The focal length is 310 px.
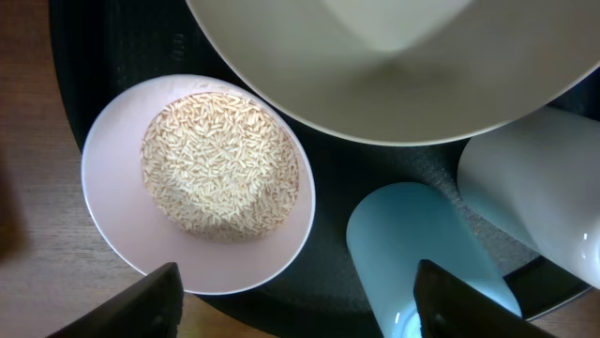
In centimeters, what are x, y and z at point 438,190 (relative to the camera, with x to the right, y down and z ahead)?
(8.9, 1.3, 19.6)

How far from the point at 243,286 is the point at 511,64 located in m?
0.18

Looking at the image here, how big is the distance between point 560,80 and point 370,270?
12.3cm

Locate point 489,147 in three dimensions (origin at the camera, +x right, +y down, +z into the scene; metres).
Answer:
(0.106, -0.012, 0.170)

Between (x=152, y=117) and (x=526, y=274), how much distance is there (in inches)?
10.56

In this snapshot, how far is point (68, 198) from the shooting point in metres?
0.22

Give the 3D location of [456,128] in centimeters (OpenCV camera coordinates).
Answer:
(7.1, -1.9, 13.8)

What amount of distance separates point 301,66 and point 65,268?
0.24 metres

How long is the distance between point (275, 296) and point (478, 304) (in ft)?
0.61

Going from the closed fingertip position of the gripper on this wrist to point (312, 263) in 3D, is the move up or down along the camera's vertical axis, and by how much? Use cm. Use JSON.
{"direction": "down", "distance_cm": 3.4}

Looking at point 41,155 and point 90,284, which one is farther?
point 90,284

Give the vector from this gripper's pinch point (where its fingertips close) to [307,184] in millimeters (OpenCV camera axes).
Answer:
(4, -26, 68)

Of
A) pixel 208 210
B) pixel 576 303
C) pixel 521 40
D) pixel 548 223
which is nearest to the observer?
pixel 548 223

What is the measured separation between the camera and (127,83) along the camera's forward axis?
0.18 metres

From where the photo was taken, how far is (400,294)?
0.14m

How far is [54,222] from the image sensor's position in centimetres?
22.6

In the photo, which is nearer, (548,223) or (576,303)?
(548,223)

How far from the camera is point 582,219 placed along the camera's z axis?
0.374 ft

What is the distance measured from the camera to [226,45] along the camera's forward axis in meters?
0.13

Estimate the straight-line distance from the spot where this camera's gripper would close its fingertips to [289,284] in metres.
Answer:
0.14

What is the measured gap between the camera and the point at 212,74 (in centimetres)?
18.2

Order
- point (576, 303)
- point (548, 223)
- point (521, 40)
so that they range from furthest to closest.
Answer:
point (576, 303) → point (521, 40) → point (548, 223)

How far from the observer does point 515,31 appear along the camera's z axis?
0.15 m

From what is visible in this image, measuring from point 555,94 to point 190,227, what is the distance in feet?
0.67

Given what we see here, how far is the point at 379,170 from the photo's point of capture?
195 millimetres

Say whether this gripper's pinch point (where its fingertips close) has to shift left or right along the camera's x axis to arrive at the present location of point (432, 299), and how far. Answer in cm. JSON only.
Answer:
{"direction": "right", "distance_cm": 3.8}

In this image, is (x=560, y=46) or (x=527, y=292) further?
(x=527, y=292)
